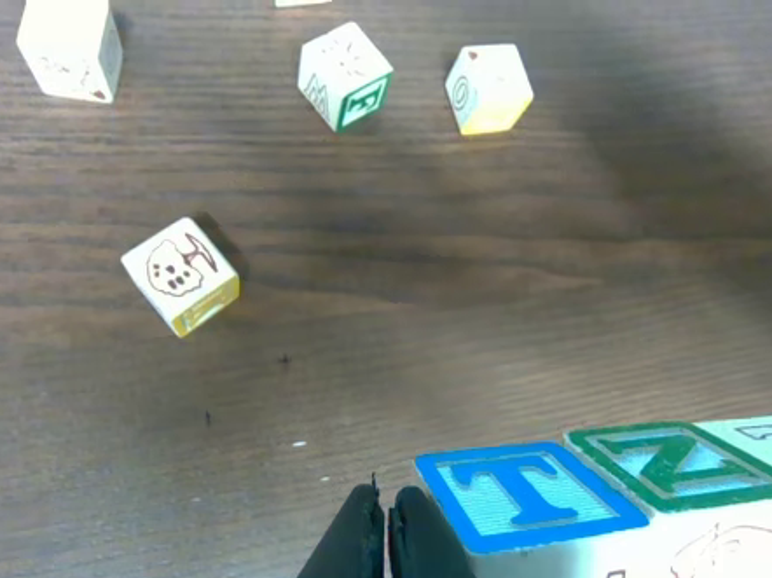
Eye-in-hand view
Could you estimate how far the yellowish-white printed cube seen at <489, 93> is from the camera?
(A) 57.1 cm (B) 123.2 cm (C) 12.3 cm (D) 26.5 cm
D
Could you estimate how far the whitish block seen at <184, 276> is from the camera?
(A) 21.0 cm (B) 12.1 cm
A
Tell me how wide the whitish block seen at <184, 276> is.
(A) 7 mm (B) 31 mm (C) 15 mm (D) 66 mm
B
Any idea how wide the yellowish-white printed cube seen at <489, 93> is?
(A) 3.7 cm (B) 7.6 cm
A
